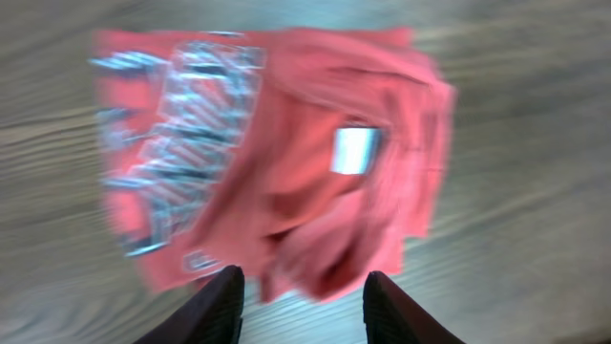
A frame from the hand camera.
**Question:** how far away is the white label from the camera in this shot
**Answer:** 196 mm

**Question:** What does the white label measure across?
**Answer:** 25 mm

